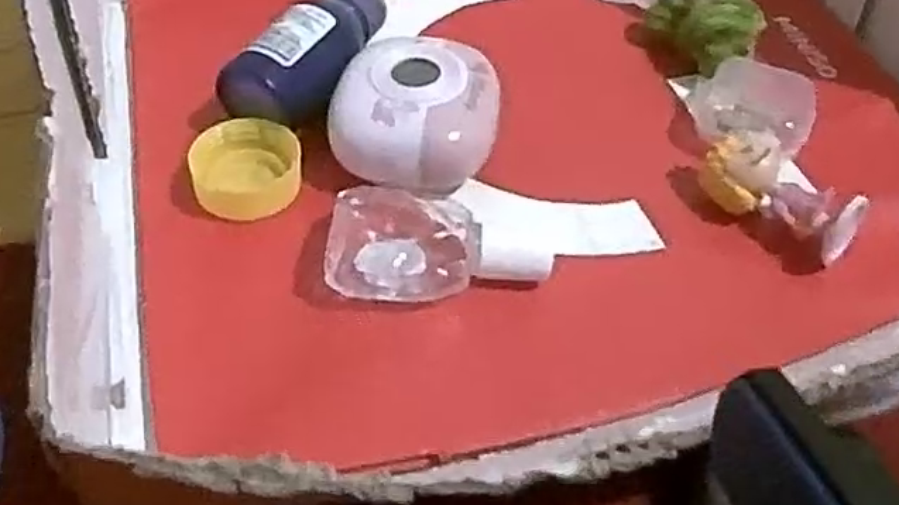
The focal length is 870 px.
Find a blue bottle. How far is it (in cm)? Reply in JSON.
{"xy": [285, 76], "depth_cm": 23.6}
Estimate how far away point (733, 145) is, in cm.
22.5
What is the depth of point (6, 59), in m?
0.29
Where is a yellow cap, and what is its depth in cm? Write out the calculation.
Location: (247, 160)
Edge pixels: (189, 169), (299, 169)
Apparent span = 299 − 189 = 110 px
Real span ≈ 3.0 cm
Depth = focal length × real span / apparent span = 870 × 3.0 / 110 = 23.7 cm
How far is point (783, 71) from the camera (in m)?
0.24
